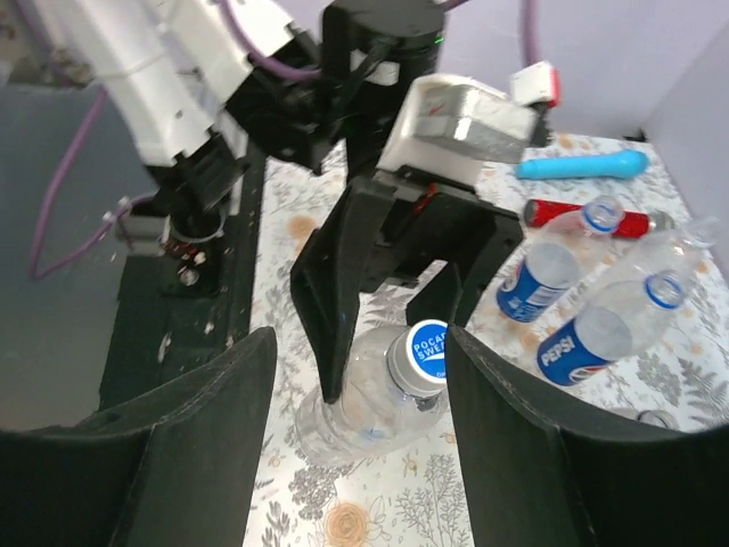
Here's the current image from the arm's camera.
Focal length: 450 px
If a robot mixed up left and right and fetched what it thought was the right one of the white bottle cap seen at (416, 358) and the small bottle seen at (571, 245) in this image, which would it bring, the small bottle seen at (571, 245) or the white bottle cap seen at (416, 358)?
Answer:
the white bottle cap
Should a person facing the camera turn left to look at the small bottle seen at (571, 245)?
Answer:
yes
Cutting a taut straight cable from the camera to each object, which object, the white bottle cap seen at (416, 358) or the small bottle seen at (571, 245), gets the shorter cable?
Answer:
the white bottle cap
